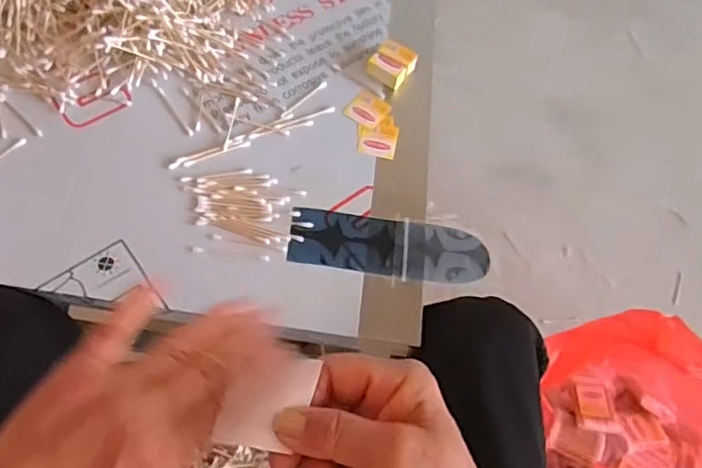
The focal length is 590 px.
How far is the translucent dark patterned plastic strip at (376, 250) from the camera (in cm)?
57.4
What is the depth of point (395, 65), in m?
0.662
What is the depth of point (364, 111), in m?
0.644
